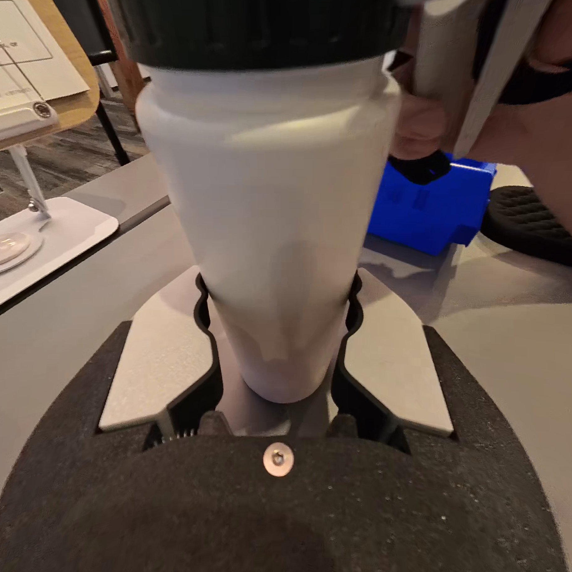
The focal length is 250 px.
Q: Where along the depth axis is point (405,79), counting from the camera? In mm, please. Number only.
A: 119
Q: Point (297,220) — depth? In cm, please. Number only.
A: 6.5
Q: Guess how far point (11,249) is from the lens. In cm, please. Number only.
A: 29.0
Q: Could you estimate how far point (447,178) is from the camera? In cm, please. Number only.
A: 22.3
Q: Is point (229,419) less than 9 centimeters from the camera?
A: No
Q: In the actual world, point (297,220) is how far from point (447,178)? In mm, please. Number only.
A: 224
